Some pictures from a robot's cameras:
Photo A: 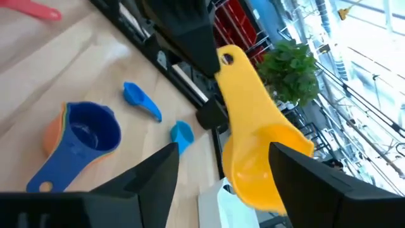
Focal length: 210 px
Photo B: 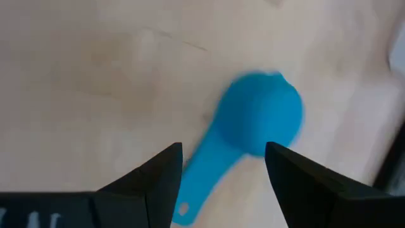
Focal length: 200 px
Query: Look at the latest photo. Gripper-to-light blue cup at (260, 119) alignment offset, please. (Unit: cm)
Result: 2.8 right; 0.5 up
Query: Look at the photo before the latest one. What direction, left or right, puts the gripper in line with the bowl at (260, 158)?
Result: right
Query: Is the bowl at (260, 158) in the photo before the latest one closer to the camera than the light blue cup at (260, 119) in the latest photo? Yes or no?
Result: No
